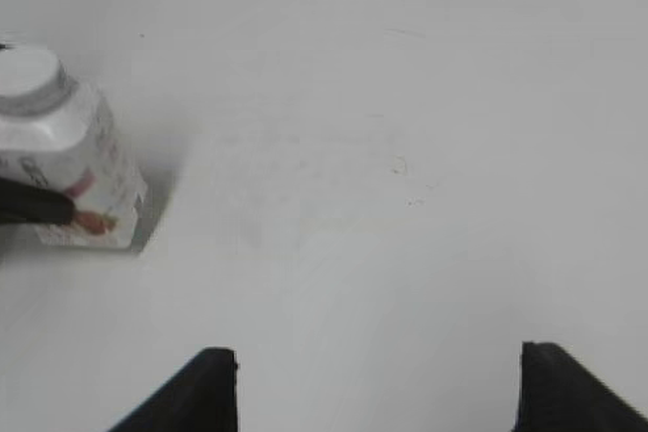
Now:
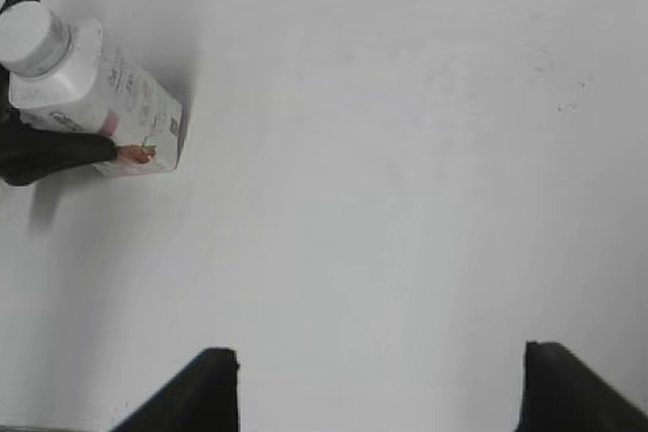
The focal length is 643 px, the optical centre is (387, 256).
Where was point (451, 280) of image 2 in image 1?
[294, 331]
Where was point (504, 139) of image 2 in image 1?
[359, 220]
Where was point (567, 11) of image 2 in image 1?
[423, 133]
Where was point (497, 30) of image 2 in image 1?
[364, 138]
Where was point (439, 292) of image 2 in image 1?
[281, 340]
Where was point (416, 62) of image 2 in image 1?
[290, 151]
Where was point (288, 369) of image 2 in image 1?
[107, 403]
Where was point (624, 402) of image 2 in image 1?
on the gripper
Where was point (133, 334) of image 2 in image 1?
out of view
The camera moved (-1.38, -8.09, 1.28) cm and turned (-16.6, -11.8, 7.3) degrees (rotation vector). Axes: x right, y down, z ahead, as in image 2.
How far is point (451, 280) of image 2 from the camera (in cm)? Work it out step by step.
Same point in image 1: (294, 331)
Lens distortion: small
Without the rotation = (294, 331) rotated by (16.6, 11.8, -7.3) degrees = (426, 146)
Disparity in y = 146 - 280 = -134 px
Pixels from centre = 146 - 256 = -110 px
Depth = (focal length * move down - pixels from centre * move ahead) / disparity = (643 * (-8.09) - (-110) * 1.28) / (-134) = (-5201.87 - (-140.8)) / (-134) = -5061.07 / (-134) = 37.8 cm
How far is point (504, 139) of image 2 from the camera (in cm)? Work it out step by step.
Same point in image 1: (359, 220)
Lens distortion: small
Without the rotation = (359, 220) rotated by (16.6, 11.8, -7.3) degrees = (478, 18)
Disparity in y = 18 - 139 = -121 px
Pixels from centre = 18 - 256 = -238 px
Depth = (focal length * move down - pixels from centre * move ahead) / disparity = (643 * (-8.09) - (-238) * 1.28) / (-121) = (-5201.87 - (-304.64)) / (-121) = -4897.23 / (-121) = 40.5 cm
